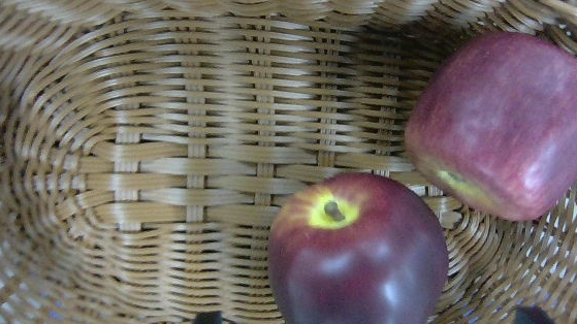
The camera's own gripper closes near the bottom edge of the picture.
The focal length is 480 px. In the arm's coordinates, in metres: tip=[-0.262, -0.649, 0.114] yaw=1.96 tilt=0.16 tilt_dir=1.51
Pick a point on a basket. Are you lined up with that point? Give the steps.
Basket: at (207, 57)
Spot straight below the gripper: (353, 291)
Error right in the picture ~ -0.055 m
Error up in the picture ~ 0.090 m
Picture right, in the arm's axes = (cos(yaw), sin(yaw)) = (cos(1.96), sin(1.96)) = (-0.379, 0.925)
Picture up, in the arm's axes = (-sin(yaw), cos(yaw)) = (-0.925, -0.379)
Move = error right * picture right + error up * picture up = -0.055 * (-0.379, 0.925) + 0.090 * (-0.925, -0.379) = (-0.062, -0.085) m
New position = tip + move = (-0.262, -0.649) + (-0.062, -0.085) = (-0.324, -0.734) m
Length of the move = sqrt((-0.062)**2 + (-0.085)**2) = 0.105 m
Lined up (within 0.02 m)? 0.105 >= 0.02, so no
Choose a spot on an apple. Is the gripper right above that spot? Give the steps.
Apple: at (359, 251)
Spot straight below the gripper: (353, 291)
Error right in the picture ~ 0.004 m
Error up in the picture ~ 0.015 m
Picture right, in the arm's axes = (cos(yaw), sin(yaw)) = (cos(1.96), sin(1.96)) = (-0.379, 0.925)
Picture up, in the arm's axes = (-sin(yaw), cos(yaw)) = (-0.925, -0.379)
Move = error right * picture right + error up * picture up = 0.004 * (-0.379, 0.925) + 0.015 * (-0.925, -0.379) = (-0.015, -0.002) m
New position = tip + move = (-0.262, -0.649) + (-0.015, -0.002) = (-0.277, -0.651) m
Length of the move = sqrt((-0.015)**2 + (-0.002)**2) = 0.015 m
Lined up (within 0.02 m)? 0.015 < 0.02, so yes
